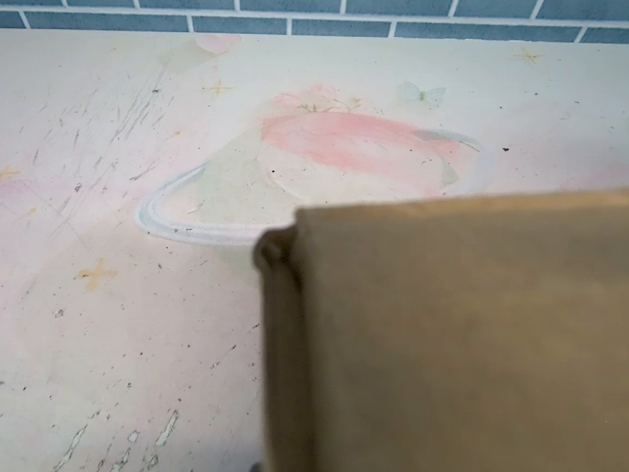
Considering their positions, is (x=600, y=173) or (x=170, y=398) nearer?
(x=170, y=398)

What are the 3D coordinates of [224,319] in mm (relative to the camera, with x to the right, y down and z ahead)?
(-54, 46, 207)

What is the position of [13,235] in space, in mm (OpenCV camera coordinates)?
(-210, -1, 234)

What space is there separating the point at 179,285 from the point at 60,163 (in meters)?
0.16

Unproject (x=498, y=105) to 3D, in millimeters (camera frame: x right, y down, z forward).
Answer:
(167, -111, 375)

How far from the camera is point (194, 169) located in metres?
0.29

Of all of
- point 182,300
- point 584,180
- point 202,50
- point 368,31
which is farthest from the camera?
point 368,31

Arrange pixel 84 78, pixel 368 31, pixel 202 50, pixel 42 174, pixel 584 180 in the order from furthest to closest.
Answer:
pixel 368 31, pixel 202 50, pixel 84 78, pixel 584 180, pixel 42 174

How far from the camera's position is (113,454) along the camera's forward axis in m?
0.16

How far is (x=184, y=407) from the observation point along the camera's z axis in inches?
6.83

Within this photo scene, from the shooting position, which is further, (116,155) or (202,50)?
(202,50)

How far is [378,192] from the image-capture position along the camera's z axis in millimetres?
284

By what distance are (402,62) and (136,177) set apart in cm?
30.0

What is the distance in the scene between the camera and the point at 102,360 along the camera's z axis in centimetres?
18.4

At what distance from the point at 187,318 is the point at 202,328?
0.037ft

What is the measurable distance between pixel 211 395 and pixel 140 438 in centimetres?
3.7

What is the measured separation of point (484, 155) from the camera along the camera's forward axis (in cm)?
32.2

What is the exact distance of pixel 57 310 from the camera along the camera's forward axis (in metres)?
0.20

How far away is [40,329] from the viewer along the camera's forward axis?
0.632 feet

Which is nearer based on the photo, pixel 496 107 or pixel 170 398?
pixel 170 398

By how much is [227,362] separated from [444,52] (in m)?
0.40

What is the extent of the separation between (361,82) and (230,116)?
139mm

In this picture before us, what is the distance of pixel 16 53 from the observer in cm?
39.3
